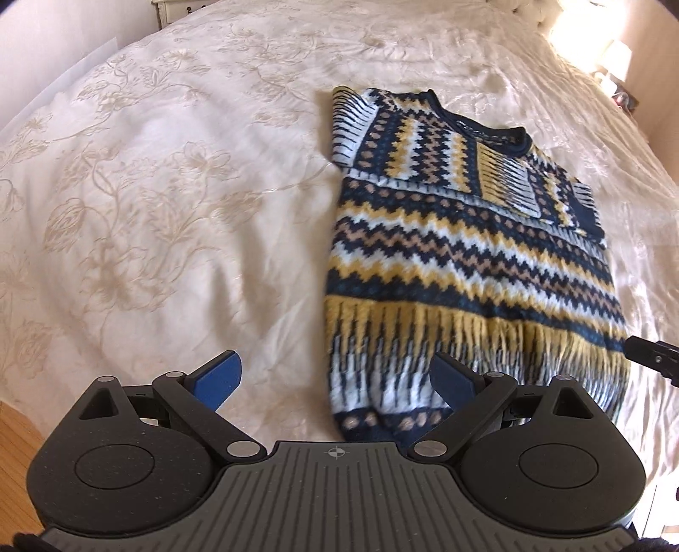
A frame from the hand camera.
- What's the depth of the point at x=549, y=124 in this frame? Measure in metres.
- 0.487 m.
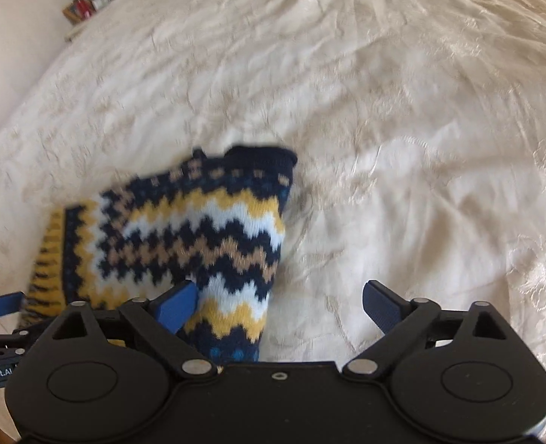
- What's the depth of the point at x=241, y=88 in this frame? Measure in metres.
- 0.269 m.
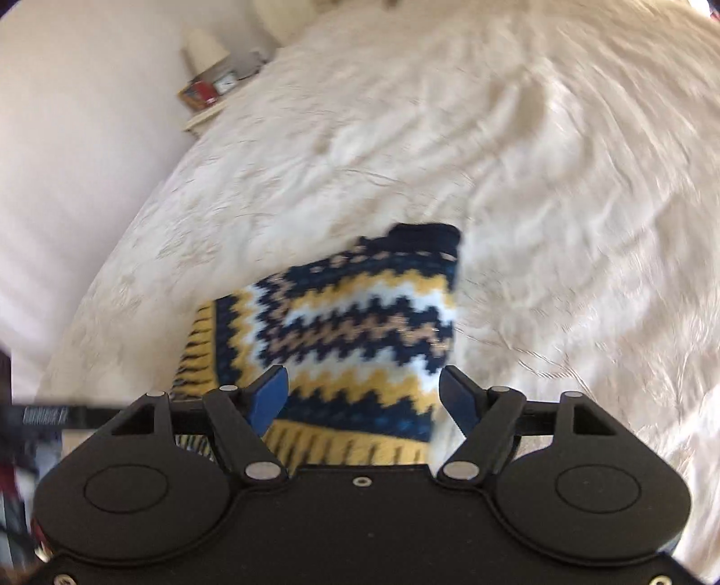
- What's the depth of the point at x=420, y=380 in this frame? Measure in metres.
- 0.167 m.
